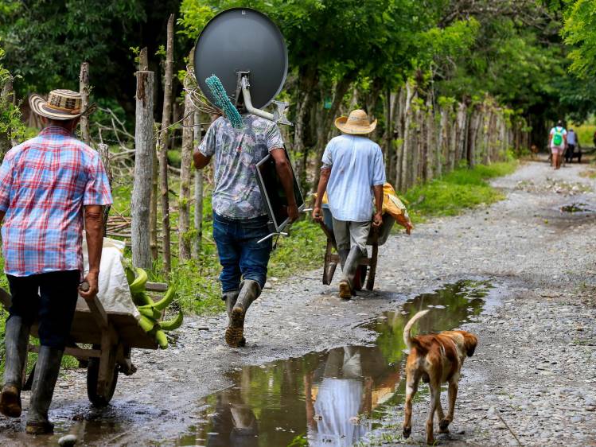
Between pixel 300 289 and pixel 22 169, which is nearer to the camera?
pixel 22 169

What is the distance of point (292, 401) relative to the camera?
12.4m

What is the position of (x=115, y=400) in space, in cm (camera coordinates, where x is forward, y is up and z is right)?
(1212, -118, -121)

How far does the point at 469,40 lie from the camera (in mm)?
35901

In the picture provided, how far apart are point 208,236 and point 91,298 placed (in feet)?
57.7

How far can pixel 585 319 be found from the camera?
18.8 meters

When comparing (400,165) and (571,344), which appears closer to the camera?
(571,344)

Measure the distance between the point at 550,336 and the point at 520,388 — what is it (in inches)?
158

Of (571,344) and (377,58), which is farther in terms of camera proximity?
(377,58)

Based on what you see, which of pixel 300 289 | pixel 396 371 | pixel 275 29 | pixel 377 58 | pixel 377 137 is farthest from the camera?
pixel 377 137

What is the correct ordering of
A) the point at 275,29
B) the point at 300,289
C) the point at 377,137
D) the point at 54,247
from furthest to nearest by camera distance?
the point at 377,137, the point at 300,289, the point at 275,29, the point at 54,247

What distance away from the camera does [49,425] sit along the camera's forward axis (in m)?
10.3

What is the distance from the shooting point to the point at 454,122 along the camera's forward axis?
61.4m

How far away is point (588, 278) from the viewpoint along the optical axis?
2414cm

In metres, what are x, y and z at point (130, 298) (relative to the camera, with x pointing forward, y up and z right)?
(11.00, -0.45, -1.01)

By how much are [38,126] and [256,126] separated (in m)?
39.5

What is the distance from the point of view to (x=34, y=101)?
10700mm

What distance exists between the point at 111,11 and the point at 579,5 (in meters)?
20.5

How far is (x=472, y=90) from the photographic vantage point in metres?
56.8

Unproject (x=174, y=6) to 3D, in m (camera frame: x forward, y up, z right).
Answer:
(42.64, 5.08, -2.89)

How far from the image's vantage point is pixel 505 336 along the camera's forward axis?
17.2m

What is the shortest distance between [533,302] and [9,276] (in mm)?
11375

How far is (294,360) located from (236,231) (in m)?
1.27
